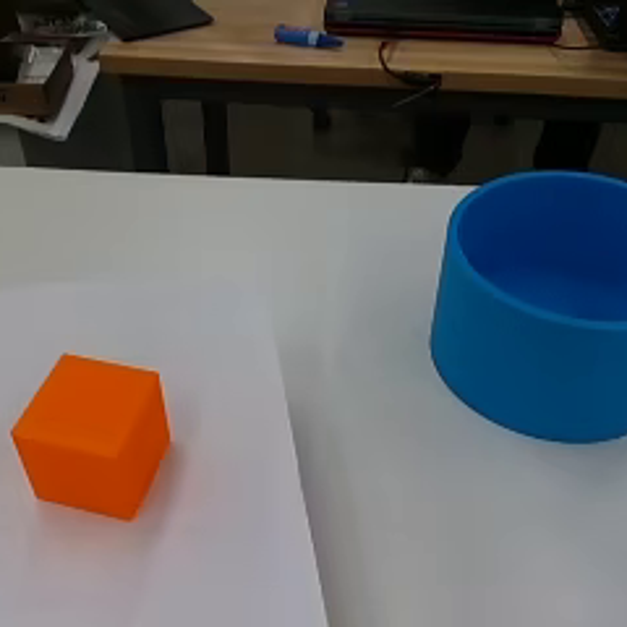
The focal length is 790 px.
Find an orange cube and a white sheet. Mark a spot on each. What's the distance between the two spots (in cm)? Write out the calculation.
Orange cube: pixel (95, 434), depth ≈ 35.1 cm
White sheet: pixel (71, 521), depth ≈ 37.4 cm
Difference in the image plane ≈ 4.7 cm
Depth difference = 37.4 - 35.1 = 2.3 cm
Total distance = √(difference in the image plane² + depth difference²) = √(4.7² + 2.3²) = 5.2 cm
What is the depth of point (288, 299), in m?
0.635
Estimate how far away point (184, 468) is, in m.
0.395
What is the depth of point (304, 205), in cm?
72.9
